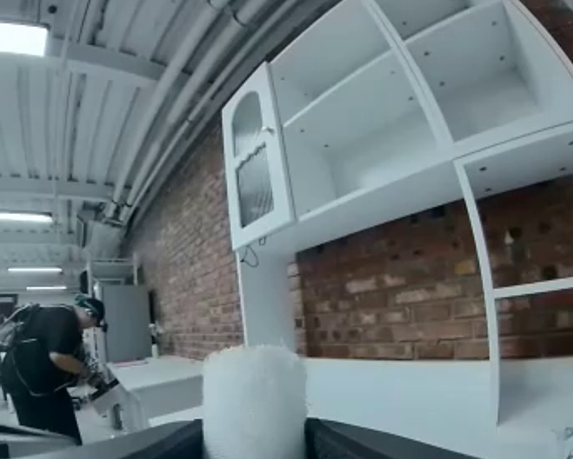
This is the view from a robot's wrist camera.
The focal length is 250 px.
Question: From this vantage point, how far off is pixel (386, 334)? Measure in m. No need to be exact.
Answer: 0.8 metres

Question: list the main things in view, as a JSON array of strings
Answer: ["white shelving unit", "cabinet door with patterned panel", "brick wall", "white fuzzy roll", "person in dark clothes", "white counter", "ceiling pipes", "ceiling lights"]

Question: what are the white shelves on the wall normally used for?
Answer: storing or displaying things

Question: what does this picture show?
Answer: A room with a brick wall and white shelving, with a white fuzzy roll in front of the camera and a person in dark clothes bending over at the left.

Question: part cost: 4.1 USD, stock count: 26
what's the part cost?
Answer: The part cost is 4.1 USD.

